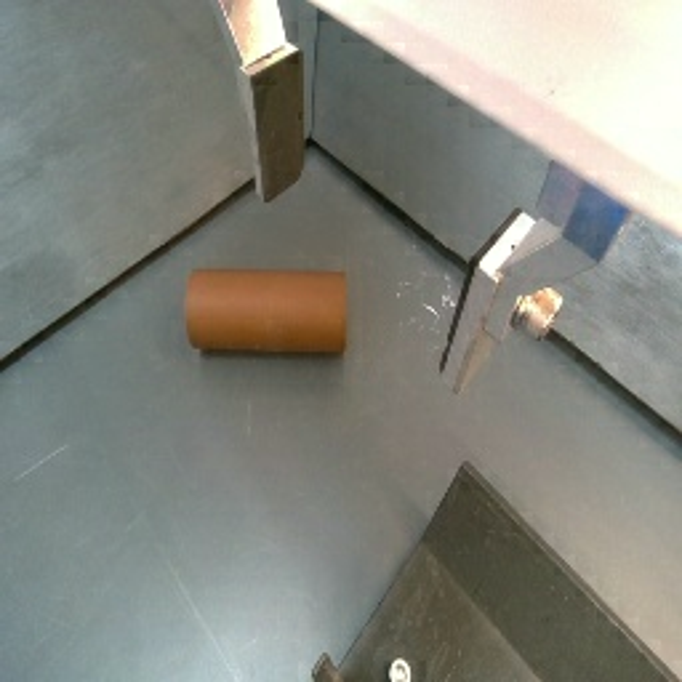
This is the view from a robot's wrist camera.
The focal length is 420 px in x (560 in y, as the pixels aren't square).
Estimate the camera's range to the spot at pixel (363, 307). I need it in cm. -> 30.5 cm
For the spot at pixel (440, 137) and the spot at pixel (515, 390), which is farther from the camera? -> the spot at pixel (440, 137)
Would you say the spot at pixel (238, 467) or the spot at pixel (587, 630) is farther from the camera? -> the spot at pixel (238, 467)
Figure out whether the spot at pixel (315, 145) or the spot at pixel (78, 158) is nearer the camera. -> the spot at pixel (78, 158)
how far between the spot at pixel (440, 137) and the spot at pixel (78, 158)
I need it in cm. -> 26.7 cm
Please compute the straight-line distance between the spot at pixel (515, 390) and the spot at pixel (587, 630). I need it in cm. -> 11.7 cm
